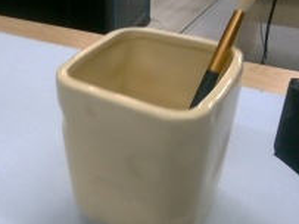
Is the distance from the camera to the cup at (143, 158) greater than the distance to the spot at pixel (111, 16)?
no
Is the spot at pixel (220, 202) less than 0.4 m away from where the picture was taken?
yes
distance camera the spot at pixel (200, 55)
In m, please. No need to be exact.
0.20
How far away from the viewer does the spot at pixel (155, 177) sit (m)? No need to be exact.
0.16
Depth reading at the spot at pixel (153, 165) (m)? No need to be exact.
0.15
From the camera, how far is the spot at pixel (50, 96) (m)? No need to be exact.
0.34
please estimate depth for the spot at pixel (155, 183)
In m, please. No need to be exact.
0.16
